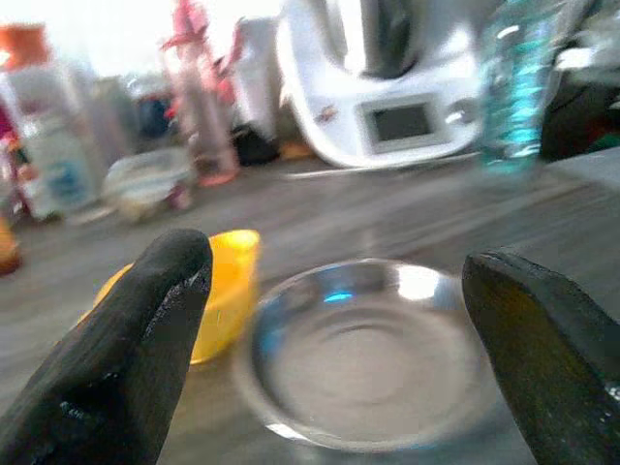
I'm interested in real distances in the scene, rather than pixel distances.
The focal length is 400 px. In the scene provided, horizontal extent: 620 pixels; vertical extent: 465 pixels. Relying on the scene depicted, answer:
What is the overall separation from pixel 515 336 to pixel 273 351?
0.187 meters

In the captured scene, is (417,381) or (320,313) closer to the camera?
(417,381)

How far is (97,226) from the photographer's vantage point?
519mm

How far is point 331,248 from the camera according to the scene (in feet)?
1.292

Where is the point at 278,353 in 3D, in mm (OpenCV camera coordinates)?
(-23, 77, 245)

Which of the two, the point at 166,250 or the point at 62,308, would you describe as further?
the point at 62,308

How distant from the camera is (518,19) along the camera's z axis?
1.450ft

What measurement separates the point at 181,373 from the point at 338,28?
1.967 ft

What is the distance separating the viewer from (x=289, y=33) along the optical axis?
1.949ft

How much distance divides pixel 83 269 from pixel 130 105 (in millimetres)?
347

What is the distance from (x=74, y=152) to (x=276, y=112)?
324 millimetres

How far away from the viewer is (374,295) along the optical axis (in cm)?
28.9

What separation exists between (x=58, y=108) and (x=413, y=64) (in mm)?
495

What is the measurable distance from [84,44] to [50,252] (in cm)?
38.0

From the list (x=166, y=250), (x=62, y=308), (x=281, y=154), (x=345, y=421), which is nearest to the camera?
(x=166, y=250)

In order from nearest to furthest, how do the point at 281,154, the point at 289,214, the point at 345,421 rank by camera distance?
the point at 345,421 → the point at 289,214 → the point at 281,154

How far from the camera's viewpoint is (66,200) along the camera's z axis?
0.540 meters

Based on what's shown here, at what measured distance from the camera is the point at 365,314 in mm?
279

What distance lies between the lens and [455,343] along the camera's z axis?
0.249m

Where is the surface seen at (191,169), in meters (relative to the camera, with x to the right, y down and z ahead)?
(-0.161, -0.079, 0.514)

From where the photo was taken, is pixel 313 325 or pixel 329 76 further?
pixel 329 76

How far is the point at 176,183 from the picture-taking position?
19.41 inches

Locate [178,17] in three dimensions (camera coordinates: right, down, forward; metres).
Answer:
(-0.181, -0.282, 0.523)
